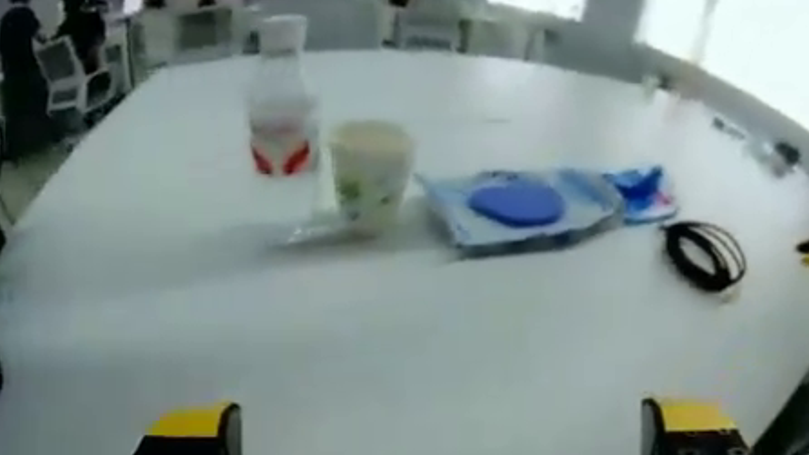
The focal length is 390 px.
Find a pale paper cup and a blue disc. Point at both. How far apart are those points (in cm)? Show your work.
Pale paper cup: pixel (374, 151), depth ≈ 27.5 cm
Blue disc: pixel (519, 205), depth ≈ 37.8 cm
Offset across the image ≈ 13.4 cm
Depth offset = 37.8 - 27.5 = 10.3 cm
Distance = √(offset across the image² + depth offset²) = √(13.4² + 10.3²) = 16.9 cm
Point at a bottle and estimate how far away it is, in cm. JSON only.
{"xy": [280, 104], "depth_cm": 23.7}
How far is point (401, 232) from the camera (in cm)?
34.0
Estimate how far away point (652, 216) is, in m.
0.423
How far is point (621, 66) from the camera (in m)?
2.508
